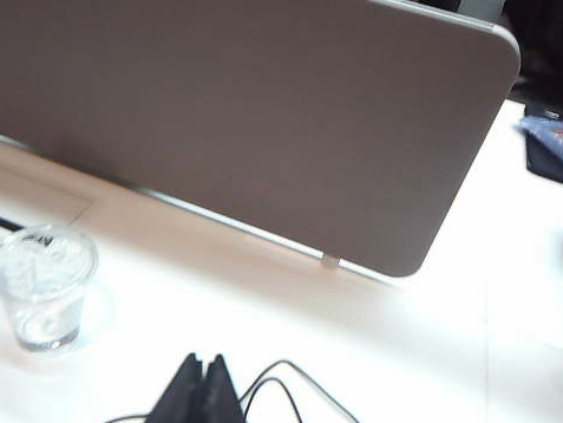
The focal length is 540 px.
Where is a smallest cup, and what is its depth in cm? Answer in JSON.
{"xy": [41, 287], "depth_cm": 46.4}
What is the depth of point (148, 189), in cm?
75.5
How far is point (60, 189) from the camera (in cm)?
72.6
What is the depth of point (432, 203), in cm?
57.9
